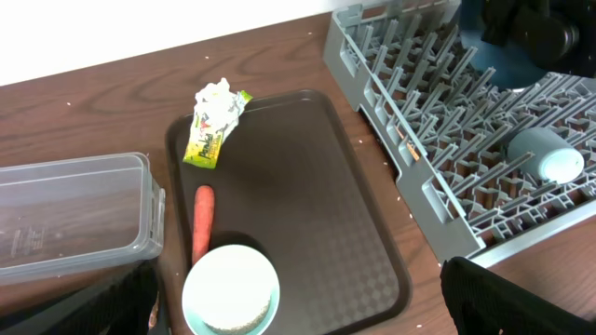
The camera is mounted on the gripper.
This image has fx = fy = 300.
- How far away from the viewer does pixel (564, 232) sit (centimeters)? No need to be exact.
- 49cm
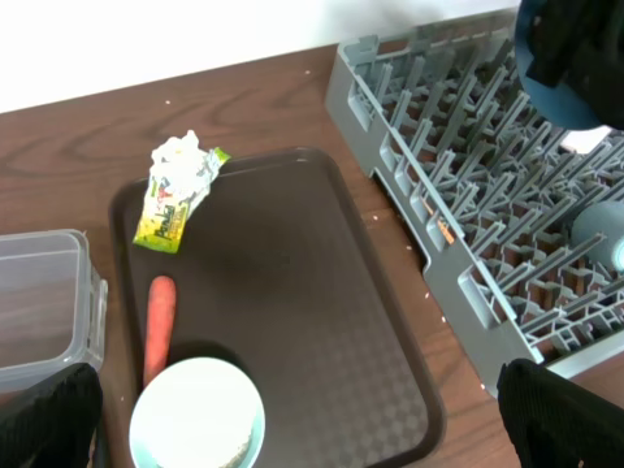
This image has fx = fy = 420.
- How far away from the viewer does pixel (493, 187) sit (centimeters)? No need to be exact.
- 53cm
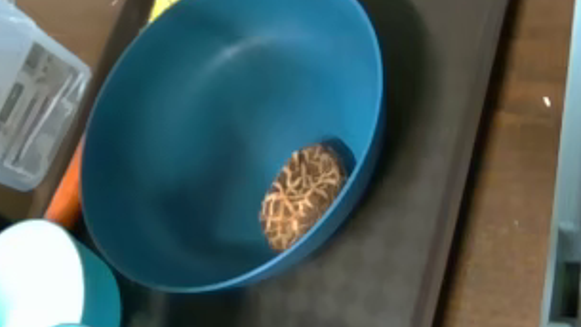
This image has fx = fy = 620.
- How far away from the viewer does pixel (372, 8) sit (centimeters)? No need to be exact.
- 39cm
